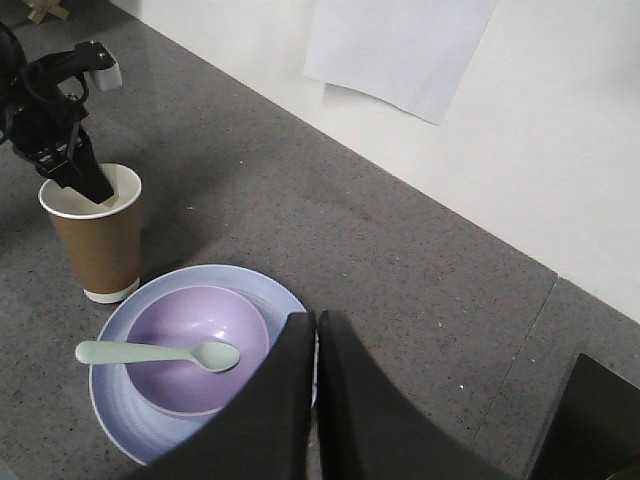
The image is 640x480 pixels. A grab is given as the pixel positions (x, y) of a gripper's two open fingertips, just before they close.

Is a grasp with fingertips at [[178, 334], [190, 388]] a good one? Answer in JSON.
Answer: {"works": true}

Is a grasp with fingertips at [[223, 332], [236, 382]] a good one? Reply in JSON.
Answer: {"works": false, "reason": "slips"}

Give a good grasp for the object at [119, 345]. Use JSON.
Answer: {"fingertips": [[165, 342], [170, 374]]}

